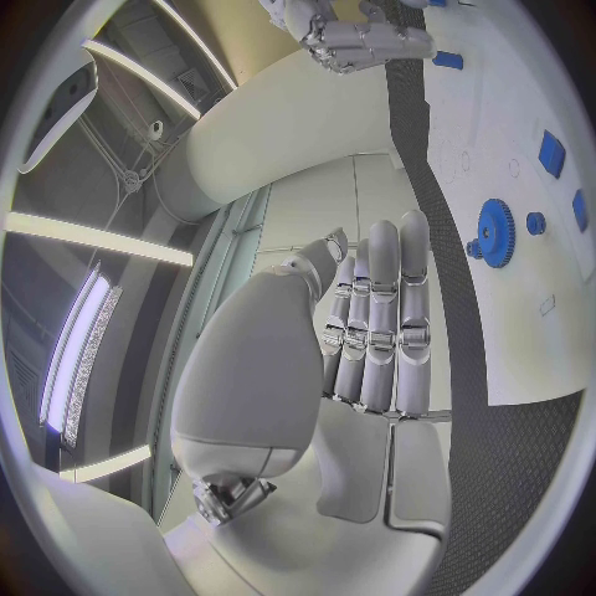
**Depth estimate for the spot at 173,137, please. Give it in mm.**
1277 mm.

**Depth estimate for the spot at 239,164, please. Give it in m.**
Approximately 1.131 m.

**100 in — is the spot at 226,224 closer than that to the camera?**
yes

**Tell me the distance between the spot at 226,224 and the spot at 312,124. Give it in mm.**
Estimated: 1606 mm.

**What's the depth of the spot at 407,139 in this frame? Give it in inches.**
The spot at 407,139 sits about 12.7 in away.

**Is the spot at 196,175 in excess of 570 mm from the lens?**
yes

